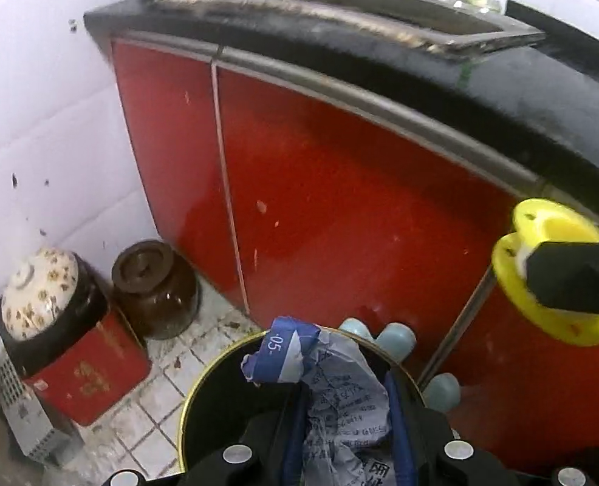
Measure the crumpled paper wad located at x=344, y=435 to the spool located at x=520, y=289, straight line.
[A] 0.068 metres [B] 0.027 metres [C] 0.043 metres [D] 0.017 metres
A
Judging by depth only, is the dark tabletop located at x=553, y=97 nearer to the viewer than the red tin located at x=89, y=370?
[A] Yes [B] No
A
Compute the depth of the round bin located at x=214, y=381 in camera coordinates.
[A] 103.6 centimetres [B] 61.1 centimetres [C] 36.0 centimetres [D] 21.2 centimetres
C
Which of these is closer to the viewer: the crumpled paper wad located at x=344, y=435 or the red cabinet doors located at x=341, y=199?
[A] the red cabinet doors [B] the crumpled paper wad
B
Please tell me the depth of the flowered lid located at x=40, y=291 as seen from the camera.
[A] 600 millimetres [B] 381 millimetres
A
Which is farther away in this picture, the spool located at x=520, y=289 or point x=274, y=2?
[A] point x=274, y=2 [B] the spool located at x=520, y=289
A
